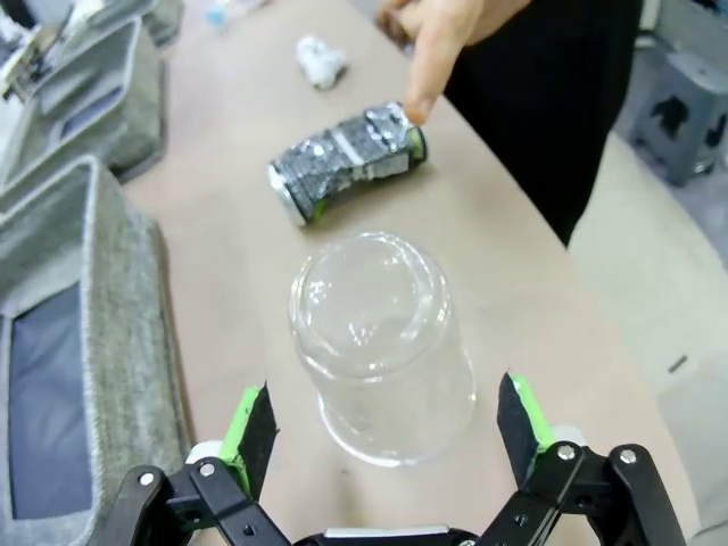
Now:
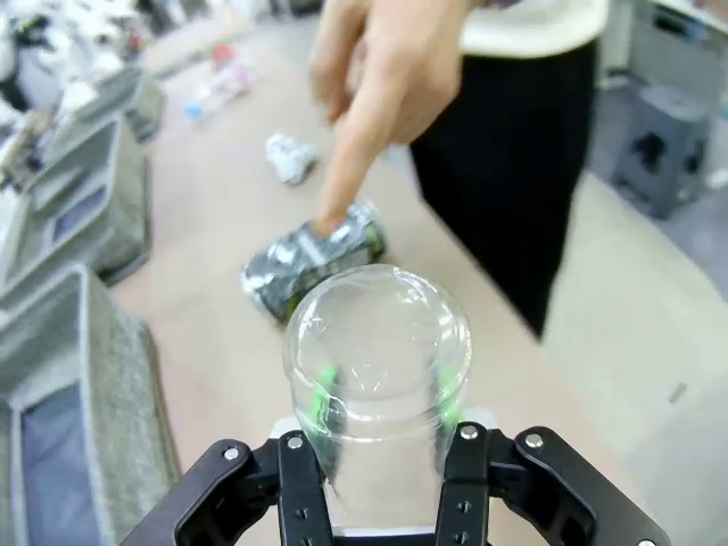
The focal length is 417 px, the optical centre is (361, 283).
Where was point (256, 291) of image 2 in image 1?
[286, 187]
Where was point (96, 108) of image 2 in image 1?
[110, 14]
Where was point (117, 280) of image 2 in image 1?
[130, 177]
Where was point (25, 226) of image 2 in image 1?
[30, 129]
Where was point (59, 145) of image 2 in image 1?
[70, 49]
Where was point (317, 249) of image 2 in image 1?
[355, 149]
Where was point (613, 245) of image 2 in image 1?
[626, 202]
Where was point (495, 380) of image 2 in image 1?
[534, 303]
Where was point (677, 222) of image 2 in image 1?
[692, 191]
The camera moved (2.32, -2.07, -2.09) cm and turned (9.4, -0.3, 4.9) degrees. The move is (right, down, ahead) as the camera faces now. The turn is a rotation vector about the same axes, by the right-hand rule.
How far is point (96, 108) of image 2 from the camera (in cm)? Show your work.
Match in image 1: (110, 14)
Lens distortion: too large to triangulate
Depth: about 77.7 cm
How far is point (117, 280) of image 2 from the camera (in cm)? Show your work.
Match in image 1: (130, 177)
Lens distortion: too large to triangulate
Depth: about 41.3 cm
